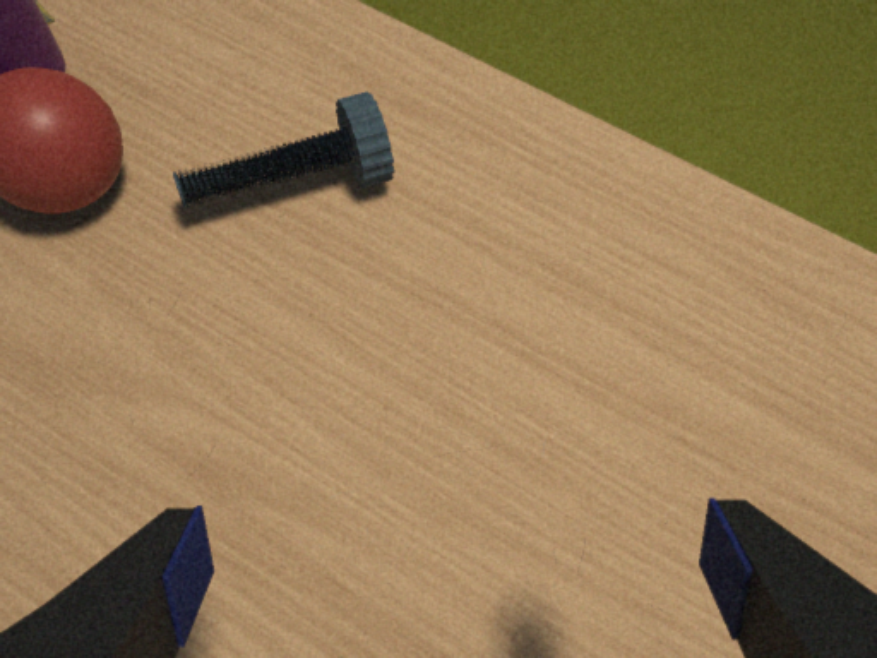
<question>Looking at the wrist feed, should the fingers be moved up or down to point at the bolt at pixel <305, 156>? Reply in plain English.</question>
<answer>In my own camera frame, to point at the bolt at pixel <305, 156> I have to go up.</answer>
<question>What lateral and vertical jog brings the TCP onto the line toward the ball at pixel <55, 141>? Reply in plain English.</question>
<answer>To point right at the ball at pixel <55, 141>, I need to shift 0.147m left and 0.052m up.</answer>
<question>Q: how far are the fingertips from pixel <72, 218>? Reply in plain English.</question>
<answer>The gap from the gripper tips to pixel <72, 218> is around 0.245m.</answer>
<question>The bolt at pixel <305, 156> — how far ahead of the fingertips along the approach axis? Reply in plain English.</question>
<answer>Only counting the approach direction, the bolt at pixel <305, 156> is forward of the fingertip plane by 0.187m.</answer>
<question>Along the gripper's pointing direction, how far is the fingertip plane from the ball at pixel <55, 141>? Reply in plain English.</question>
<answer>Only counting the approach direction, the ball at pixel <55, 141> is forward of the fingertip plane by 0.156m.</answer>
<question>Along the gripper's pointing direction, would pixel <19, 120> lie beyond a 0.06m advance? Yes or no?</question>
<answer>yes</answer>
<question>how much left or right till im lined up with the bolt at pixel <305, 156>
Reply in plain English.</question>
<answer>The left/right displacement of the bolt at pixel <305, 156> relative to the tool tip is 0.060m left.</answer>
